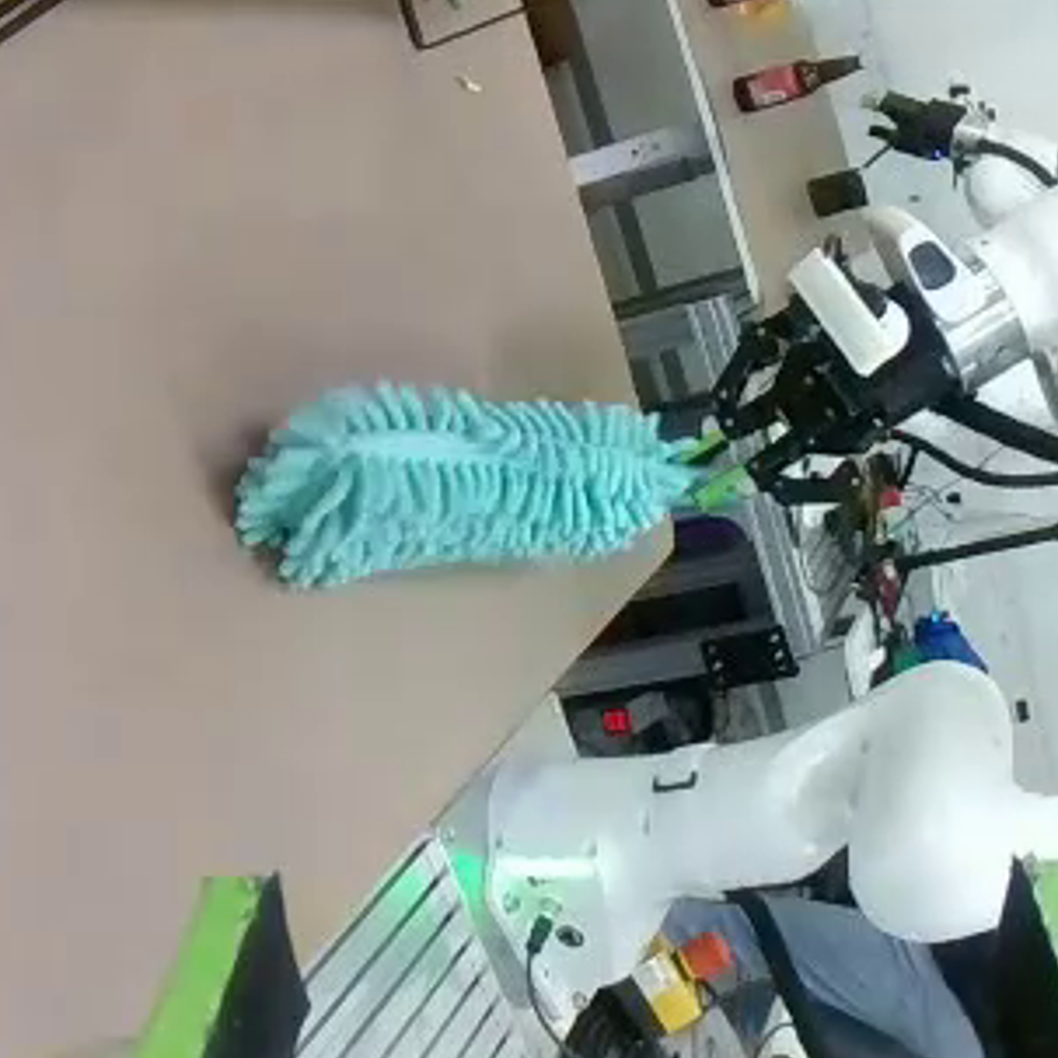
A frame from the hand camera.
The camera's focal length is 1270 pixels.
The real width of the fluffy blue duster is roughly 8.9 cm.
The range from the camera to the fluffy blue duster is 57.2 cm.
